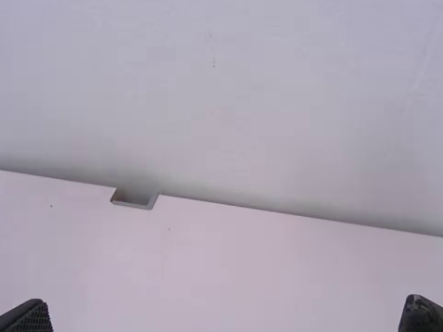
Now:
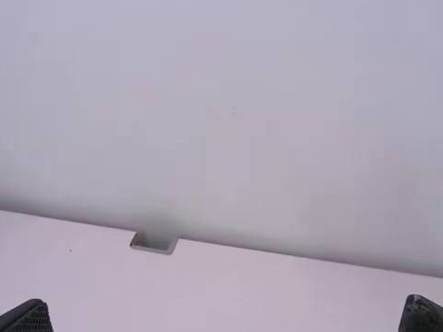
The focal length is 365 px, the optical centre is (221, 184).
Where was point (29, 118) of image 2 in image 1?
[4, 70]
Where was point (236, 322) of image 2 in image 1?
[214, 272]
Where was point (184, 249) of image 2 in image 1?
[167, 206]
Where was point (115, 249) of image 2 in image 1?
[96, 204]
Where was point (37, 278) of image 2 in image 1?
[18, 232]
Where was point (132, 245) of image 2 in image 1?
[113, 201]
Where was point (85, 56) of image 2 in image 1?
[60, 3]
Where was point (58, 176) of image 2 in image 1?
[37, 132]
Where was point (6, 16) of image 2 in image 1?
out of view
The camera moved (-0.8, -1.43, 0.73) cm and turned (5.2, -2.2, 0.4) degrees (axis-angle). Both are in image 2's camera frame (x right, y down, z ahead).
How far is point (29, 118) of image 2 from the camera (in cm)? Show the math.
Match in image 1: (4, 70)
Lens distortion: small
Without the rotation = (4, 70) rotated by (-5.2, 2.2, -0.4) degrees = (27, 109)
Parallax in y = 109 − 118 = -9 px, too small to triangulate
Estimated depth ≈ 48.1 cm
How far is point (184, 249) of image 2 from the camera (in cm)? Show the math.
Match in image 1: (167, 206)
Lens distortion: small
Without the rotation = (167, 206) rotated by (-5.2, 2.2, -0.4) degrees = (181, 240)
Parallax in y = 240 − 249 = -9 px, too small to triangulate
Estimated depth ≈ 50.8 cm
